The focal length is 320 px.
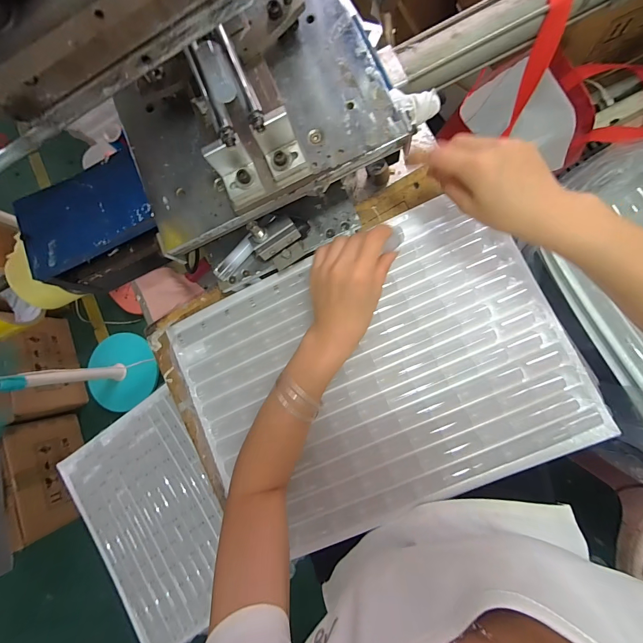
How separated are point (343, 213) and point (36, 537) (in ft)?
4.187

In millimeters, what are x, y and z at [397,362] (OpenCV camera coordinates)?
(95, 52, 397)

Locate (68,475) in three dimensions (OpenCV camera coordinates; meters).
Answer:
(-0.577, 0.350, 0.723)

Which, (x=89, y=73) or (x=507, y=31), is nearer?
(x=89, y=73)

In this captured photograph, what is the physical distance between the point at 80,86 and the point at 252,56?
0.542 feet

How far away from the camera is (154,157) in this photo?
31.9 centimetres

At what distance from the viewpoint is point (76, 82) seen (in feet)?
0.634

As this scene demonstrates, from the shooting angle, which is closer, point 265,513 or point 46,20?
point 46,20

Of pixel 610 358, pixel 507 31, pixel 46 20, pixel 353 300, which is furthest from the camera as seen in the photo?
pixel 610 358

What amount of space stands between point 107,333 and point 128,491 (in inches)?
28.46

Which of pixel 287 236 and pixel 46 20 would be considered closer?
pixel 46 20

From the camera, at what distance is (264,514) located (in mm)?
288

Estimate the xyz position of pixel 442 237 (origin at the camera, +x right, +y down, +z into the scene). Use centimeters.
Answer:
(15.1, -10.4, 39.7)

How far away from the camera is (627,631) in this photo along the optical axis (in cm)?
15.9

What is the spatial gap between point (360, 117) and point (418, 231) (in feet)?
0.555

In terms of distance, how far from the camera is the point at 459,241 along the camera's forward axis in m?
0.396

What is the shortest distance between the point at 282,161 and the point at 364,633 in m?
0.342

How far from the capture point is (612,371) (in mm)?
561

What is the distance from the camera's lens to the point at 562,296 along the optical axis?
58.1 centimetres

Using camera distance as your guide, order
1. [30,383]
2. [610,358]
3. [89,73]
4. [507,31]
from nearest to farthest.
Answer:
[89,73]
[507,31]
[610,358]
[30,383]

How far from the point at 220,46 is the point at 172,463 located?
0.731 metres

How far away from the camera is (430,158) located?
28.1 centimetres

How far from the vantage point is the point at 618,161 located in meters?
0.512
